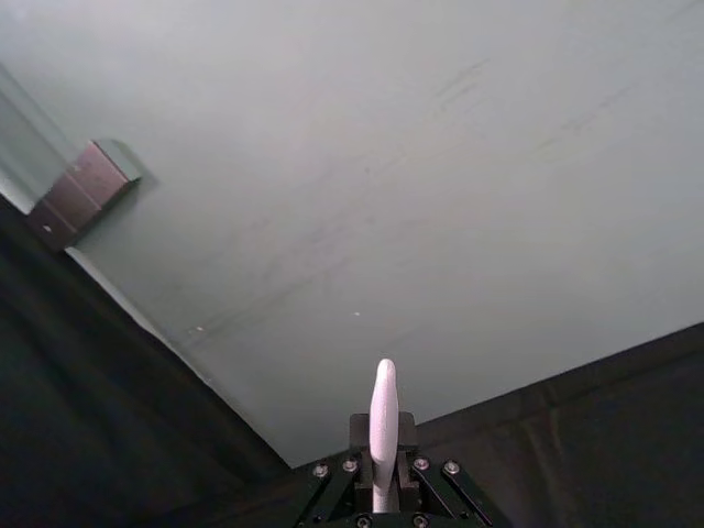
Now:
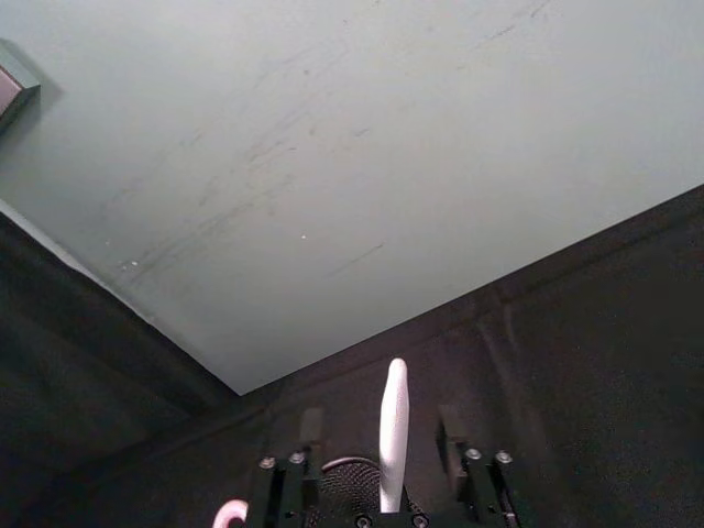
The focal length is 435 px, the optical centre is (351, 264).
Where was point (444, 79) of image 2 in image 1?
[494, 178]
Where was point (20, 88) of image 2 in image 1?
[126, 180]
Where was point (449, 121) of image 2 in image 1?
[498, 215]
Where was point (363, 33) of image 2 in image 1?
[420, 139]
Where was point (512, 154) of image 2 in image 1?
[560, 246]
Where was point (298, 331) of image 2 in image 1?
[347, 402]
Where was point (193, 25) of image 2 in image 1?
[271, 131]
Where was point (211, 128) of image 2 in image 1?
[280, 214]
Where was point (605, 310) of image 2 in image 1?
[651, 426]
